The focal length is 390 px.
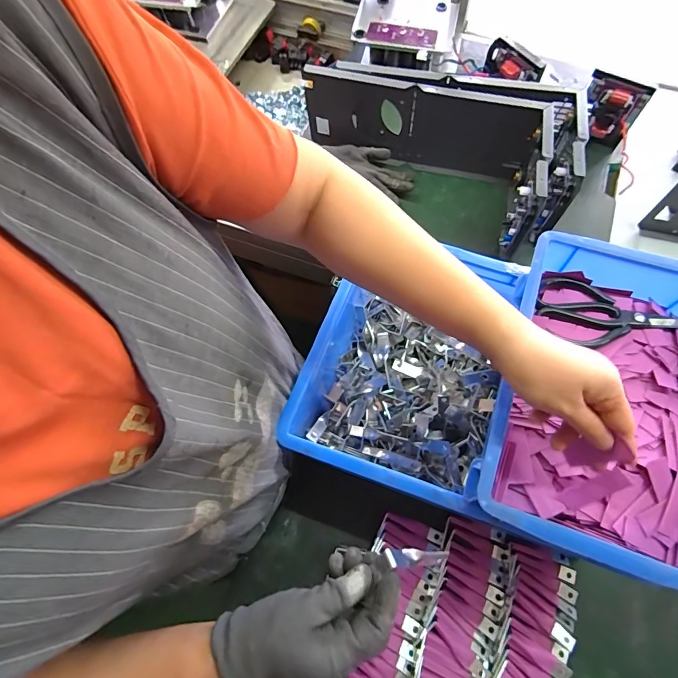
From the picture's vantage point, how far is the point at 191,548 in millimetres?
304

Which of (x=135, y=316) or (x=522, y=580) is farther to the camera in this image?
(x=522, y=580)

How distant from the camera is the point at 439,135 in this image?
77.3 centimetres

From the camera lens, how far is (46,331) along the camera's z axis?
180 millimetres

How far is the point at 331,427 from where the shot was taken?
518 mm

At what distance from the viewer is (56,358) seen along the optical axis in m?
0.184

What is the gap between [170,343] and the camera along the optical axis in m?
0.232

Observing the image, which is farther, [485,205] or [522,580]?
[485,205]

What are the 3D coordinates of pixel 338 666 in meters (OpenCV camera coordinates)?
(0.000, 0.232, 0.273)

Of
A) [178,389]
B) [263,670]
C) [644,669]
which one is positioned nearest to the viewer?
[178,389]

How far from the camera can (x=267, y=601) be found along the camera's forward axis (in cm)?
30.7

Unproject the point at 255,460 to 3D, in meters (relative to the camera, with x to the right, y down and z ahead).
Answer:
(-0.074, 0.110, 0.358)

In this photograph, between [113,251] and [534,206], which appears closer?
[113,251]

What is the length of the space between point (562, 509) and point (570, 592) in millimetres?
220

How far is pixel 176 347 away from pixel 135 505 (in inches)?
3.65

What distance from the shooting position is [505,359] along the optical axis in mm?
277

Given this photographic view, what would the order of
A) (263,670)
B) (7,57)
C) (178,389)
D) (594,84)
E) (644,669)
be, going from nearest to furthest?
(7,57)
(178,389)
(263,670)
(644,669)
(594,84)

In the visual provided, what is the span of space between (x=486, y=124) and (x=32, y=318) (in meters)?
0.801

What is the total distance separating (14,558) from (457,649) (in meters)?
0.457

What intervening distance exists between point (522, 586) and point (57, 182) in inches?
22.67

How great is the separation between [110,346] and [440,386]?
15.87 inches

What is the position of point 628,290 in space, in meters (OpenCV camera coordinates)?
(0.321, -0.054, 0.407)

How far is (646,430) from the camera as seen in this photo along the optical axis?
0.347 meters
